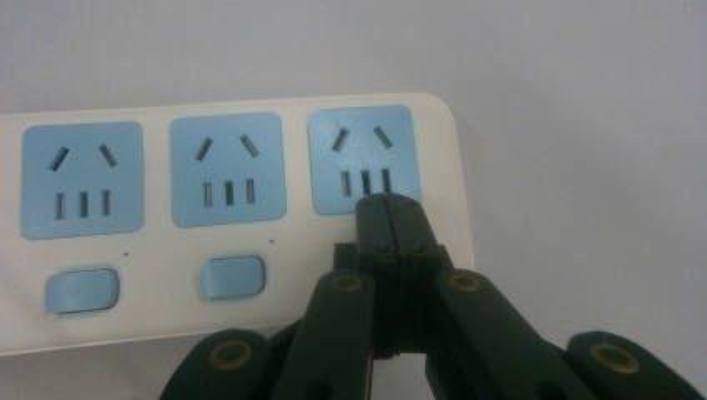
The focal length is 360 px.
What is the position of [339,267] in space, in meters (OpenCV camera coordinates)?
(-0.003, 0.015, 0.082)

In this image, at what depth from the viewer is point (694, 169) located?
15.7cm

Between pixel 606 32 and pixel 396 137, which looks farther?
pixel 606 32

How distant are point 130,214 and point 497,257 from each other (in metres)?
0.130

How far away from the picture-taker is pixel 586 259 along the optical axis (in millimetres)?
147

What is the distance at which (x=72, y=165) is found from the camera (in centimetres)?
10.7

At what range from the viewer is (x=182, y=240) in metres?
0.107

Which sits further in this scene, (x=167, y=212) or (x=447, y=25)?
(x=447, y=25)

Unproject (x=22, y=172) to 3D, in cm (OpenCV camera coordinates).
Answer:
(-9.7, -0.8, 10.6)

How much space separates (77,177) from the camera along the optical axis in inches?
4.21

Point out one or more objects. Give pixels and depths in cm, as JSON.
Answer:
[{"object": "power strip", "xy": [225, 207], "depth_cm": 10.9}]

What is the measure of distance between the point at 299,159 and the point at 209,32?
0.078 m

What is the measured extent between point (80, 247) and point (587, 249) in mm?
181

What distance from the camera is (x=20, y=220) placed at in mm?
104

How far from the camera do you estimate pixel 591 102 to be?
0.158m

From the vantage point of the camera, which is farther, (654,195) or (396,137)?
(654,195)

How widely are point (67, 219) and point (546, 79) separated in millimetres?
185

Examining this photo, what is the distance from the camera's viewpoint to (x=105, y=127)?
11.0 centimetres
